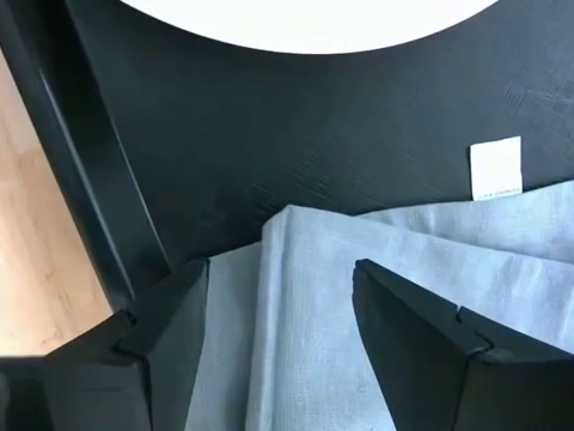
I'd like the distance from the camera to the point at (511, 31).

That's 18.0 centimetres.

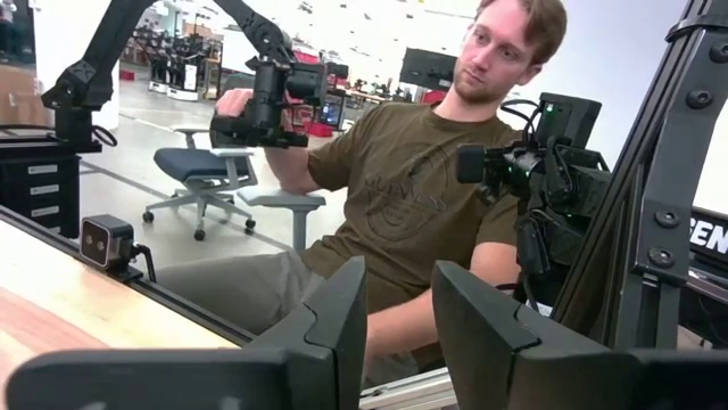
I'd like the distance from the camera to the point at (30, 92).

That's 326.5 centimetres.

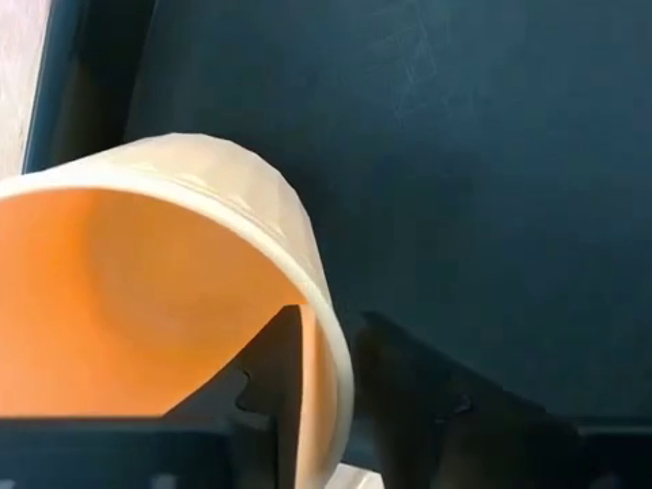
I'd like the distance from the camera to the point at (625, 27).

That's 18.7 centimetres.

